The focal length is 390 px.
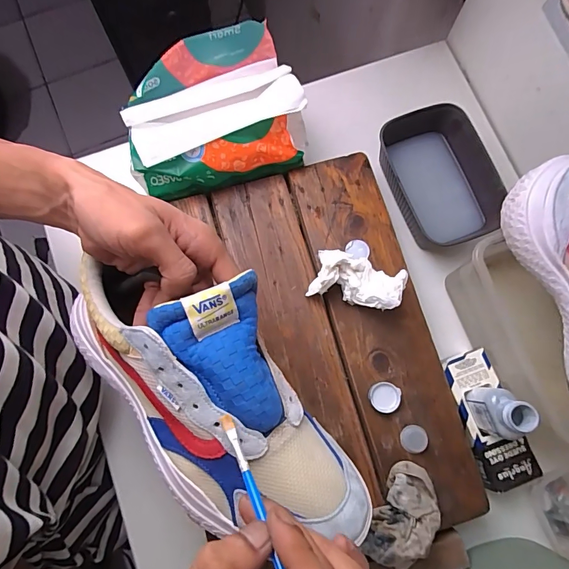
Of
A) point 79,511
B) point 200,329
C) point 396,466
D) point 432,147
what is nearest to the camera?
point 200,329

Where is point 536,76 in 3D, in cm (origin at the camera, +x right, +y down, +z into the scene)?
(28.8, -23.7, 46.9)

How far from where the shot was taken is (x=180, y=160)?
42.1 centimetres

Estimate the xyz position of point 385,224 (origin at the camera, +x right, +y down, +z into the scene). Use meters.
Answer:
(0.117, -0.068, 0.462)

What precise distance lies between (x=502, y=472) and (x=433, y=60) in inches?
21.16

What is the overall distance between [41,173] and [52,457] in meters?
0.246

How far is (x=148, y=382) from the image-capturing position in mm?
260

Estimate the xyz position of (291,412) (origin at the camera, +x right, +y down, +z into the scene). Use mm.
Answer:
(5, 89, 267)

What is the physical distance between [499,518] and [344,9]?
123.6 centimetres

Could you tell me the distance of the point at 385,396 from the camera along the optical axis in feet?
1.319

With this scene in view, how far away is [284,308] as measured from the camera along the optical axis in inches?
16.98

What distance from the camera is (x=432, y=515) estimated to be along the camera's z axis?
361 mm

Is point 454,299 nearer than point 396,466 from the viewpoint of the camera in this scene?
No

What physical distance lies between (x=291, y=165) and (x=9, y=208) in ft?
0.940

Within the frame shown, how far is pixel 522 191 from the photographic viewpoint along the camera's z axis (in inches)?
14.13

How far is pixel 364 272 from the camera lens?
0.415 metres

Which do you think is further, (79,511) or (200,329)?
(79,511)

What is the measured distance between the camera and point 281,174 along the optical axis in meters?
0.471

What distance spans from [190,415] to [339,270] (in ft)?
0.748

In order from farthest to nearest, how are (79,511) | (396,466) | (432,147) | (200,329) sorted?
1. (432,147)
2. (79,511)
3. (396,466)
4. (200,329)

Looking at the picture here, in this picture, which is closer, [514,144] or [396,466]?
[396,466]

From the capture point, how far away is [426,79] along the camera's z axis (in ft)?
1.895

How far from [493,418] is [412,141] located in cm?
33.8
